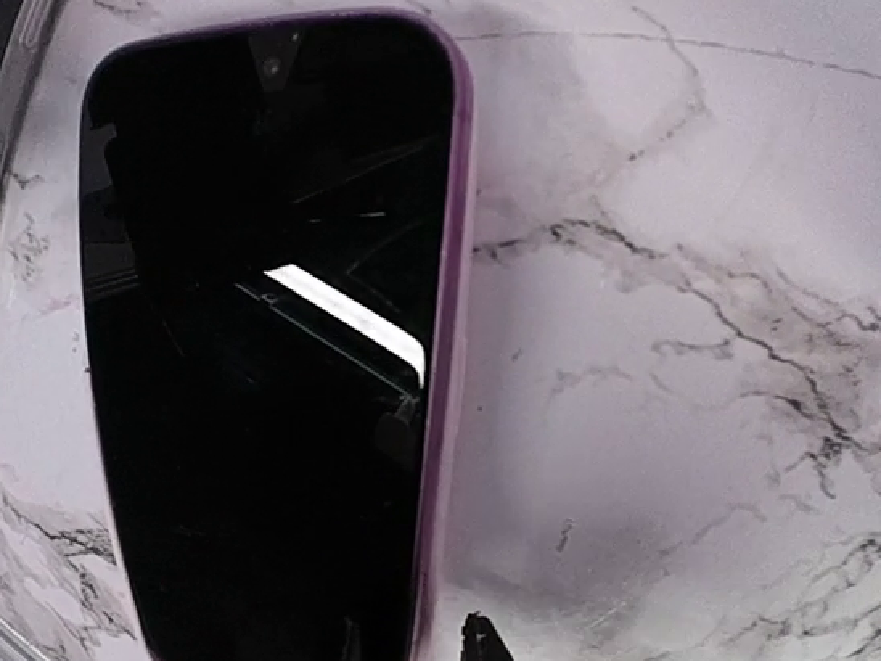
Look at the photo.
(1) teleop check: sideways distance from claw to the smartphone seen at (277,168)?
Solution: The lateral offset of the smartphone seen at (277,168) from the gripper fingertips is 0.8 in to the left.
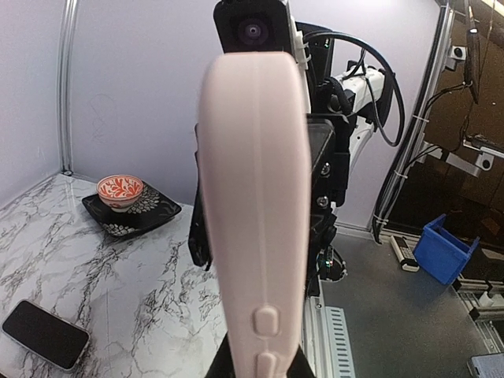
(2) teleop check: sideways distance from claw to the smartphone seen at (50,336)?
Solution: The lateral offset of the smartphone seen at (50,336) from the gripper fingertips is 11.8 in to the left.
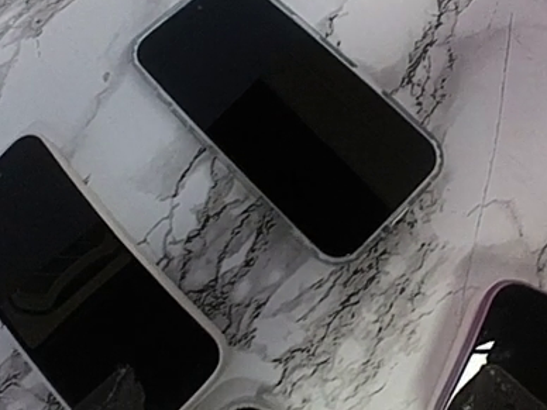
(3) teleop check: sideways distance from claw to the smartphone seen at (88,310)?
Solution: The lateral offset of the smartphone seen at (88,310) from the gripper fingertips is 3.7 in to the left.
